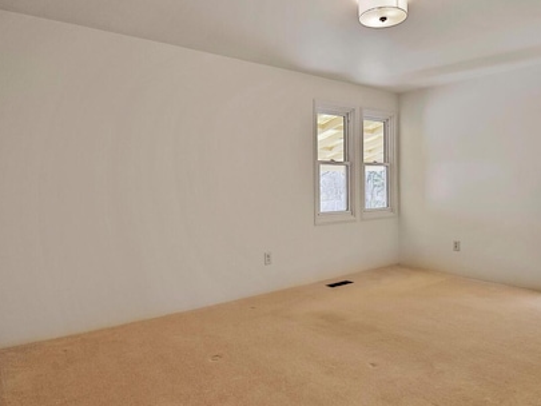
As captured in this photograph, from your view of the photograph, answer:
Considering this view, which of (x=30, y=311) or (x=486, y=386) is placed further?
(x=30, y=311)

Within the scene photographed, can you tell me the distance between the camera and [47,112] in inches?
123

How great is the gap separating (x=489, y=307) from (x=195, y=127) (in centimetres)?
322

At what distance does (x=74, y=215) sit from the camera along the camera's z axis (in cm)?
324

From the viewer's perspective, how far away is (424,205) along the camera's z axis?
5270 millimetres

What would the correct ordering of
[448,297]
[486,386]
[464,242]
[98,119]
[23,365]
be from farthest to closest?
[464,242] → [448,297] → [98,119] → [23,365] → [486,386]

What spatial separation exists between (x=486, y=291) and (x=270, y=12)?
3.52 meters

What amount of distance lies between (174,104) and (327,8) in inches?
64.3

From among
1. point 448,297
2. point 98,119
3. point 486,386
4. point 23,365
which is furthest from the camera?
point 448,297

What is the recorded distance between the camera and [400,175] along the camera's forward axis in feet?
18.2

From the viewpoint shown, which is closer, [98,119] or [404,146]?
[98,119]

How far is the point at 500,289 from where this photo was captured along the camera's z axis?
4.22 m

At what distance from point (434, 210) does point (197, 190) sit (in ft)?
10.3

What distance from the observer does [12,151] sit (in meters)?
3.01

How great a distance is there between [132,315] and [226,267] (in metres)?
0.94

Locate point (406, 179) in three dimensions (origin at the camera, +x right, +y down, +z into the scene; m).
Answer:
(1.92, -0.33, 5.47)

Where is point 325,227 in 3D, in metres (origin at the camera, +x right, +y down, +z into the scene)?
(0.67, 0.30, 4.78)

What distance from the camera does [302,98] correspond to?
14.9 ft

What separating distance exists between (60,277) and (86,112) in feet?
4.20

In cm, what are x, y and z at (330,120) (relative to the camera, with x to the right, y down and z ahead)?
(76, -103, 496)

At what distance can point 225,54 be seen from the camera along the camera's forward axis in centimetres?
388

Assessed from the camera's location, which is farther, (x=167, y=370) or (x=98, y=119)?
(x=98, y=119)

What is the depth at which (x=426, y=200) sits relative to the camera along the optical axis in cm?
524
